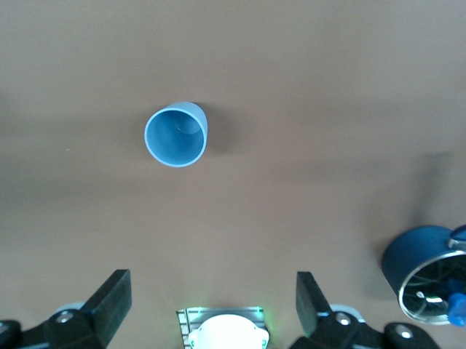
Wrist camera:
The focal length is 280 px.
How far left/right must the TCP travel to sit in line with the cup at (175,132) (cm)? 7.9 left
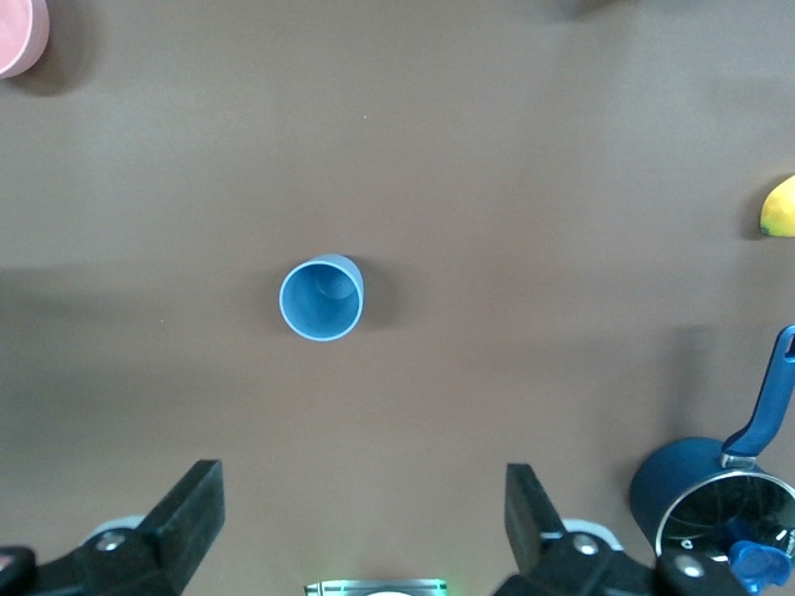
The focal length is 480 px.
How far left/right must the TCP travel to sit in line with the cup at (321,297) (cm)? 7.5 left
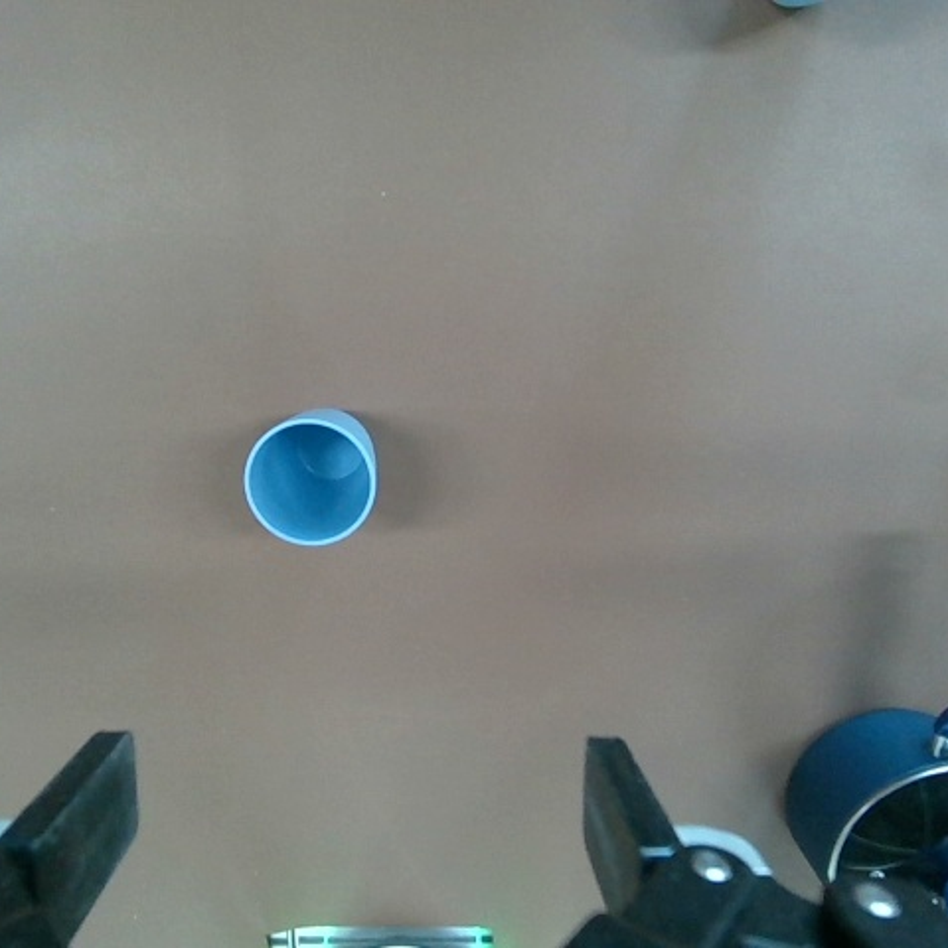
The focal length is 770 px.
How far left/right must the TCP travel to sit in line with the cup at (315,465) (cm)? 5.9 left
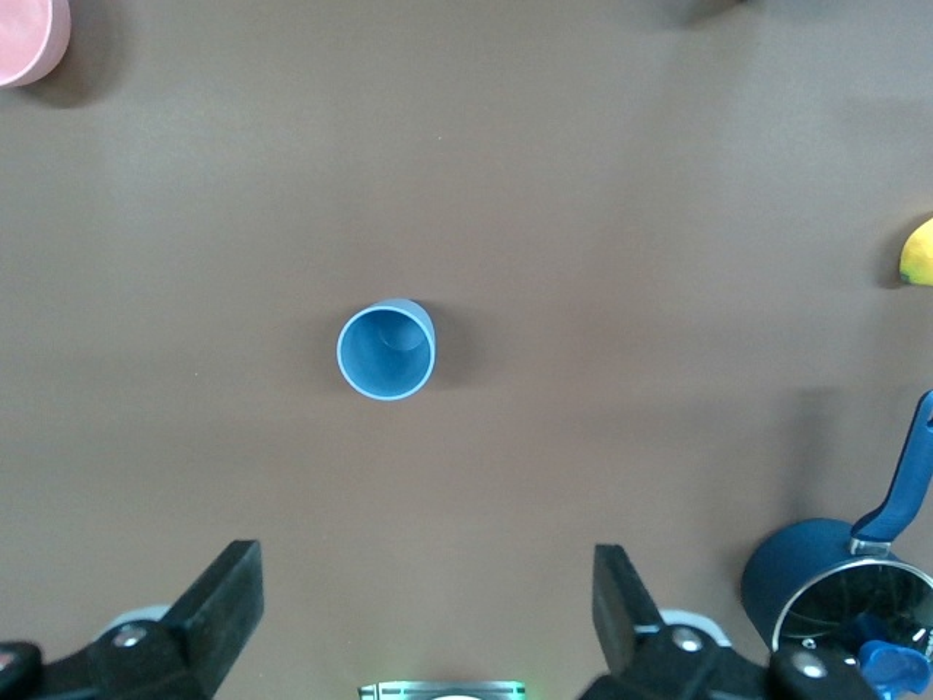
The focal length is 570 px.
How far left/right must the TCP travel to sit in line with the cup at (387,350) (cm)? 6.5 left
